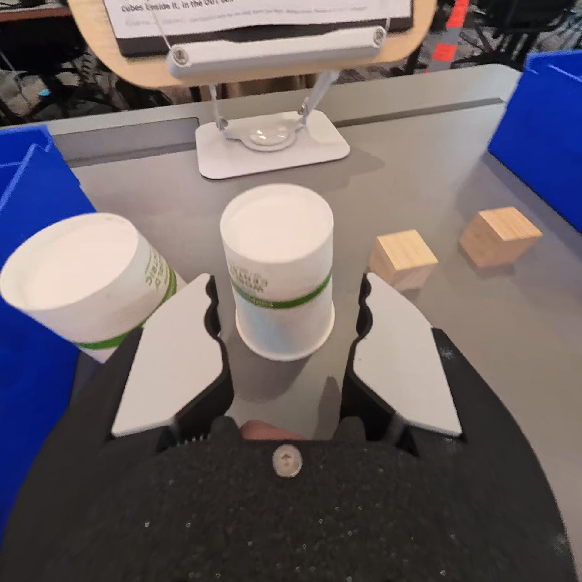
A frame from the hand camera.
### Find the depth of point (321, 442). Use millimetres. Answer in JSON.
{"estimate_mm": 52}

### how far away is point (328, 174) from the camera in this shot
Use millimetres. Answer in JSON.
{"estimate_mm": 342}

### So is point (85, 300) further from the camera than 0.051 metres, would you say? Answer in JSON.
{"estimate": true}

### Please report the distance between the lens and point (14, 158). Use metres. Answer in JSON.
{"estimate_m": 0.226}

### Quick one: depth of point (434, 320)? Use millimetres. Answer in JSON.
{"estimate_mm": 217}

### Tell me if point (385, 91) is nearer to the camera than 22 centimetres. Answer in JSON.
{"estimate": false}

